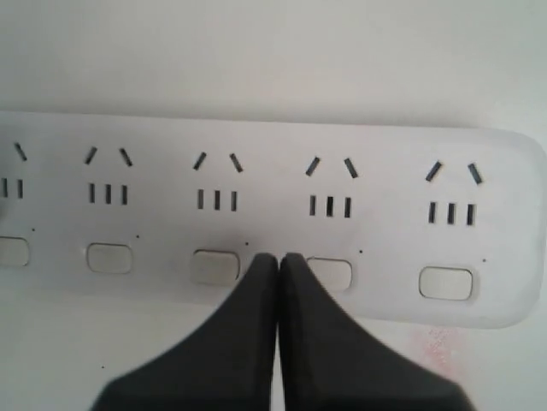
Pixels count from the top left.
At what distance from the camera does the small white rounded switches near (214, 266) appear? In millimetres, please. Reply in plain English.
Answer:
Measured from the camera, the small white rounded switches near (214, 266) is 162 millimetres away.
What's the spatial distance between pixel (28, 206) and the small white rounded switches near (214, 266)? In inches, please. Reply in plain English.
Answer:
Between pixel (28, 206) and the small white rounded switches near (214, 266), the distance is 3.0 inches.
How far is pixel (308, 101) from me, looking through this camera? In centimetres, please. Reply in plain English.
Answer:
From the viewpoint of this photo, pixel (308, 101) is 16.4 centimetres away.
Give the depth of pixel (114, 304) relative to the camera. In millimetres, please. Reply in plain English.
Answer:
Looking through the camera, pixel (114, 304) is about 186 millimetres away.
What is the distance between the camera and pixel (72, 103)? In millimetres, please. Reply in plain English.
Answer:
Pixel (72, 103) is at a depth of 174 millimetres.
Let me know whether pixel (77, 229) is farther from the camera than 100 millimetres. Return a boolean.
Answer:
True
